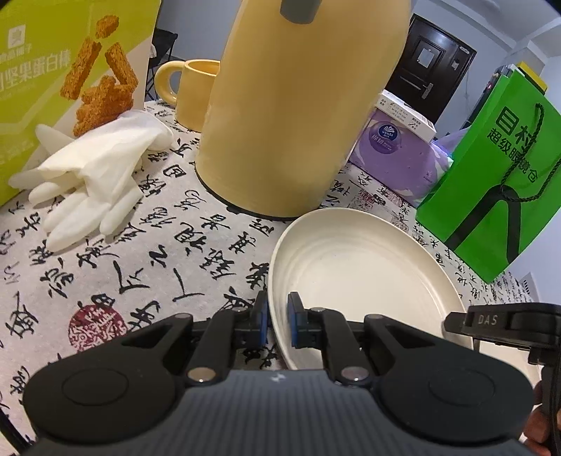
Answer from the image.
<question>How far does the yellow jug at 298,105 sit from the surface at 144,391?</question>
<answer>The distance separating the surface at 144,391 and the yellow jug at 298,105 is roughly 17.7 centimetres.</answer>
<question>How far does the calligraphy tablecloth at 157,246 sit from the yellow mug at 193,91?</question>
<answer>The distance separating the yellow mug at 193,91 and the calligraphy tablecloth at 157,246 is roughly 20.4 centimetres.</answer>
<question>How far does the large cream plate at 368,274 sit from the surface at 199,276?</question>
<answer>The distance separating the surface at 199,276 and the large cream plate at 368,274 is roughly 14.1 centimetres.</answer>
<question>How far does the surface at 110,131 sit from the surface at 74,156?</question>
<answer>The distance separating the surface at 74,156 and the surface at 110,131 is roughly 4.7 centimetres.</answer>
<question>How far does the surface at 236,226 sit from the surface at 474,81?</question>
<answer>The distance separating the surface at 474,81 and the surface at 236,226 is roughly 486.5 centimetres.</answer>
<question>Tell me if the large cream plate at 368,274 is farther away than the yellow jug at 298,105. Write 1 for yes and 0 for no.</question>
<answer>1</answer>
